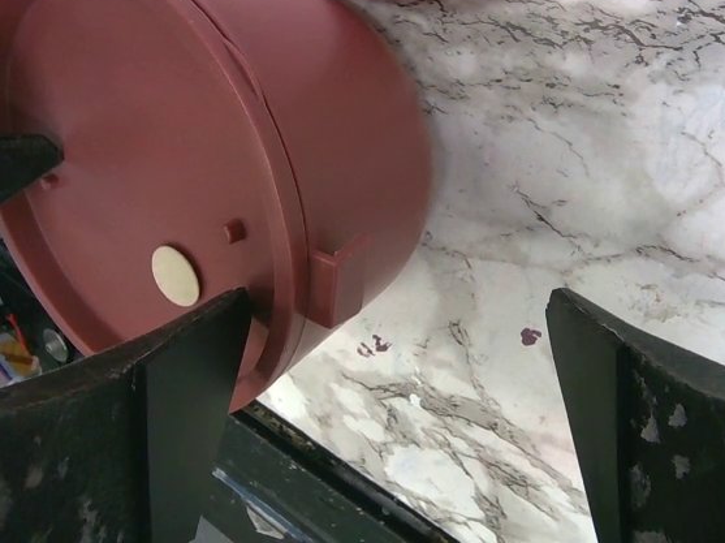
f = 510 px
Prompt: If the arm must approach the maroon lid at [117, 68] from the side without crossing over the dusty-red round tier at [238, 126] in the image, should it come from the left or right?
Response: Left.

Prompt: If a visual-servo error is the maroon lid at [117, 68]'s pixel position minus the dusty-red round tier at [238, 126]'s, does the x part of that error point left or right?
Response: Left.

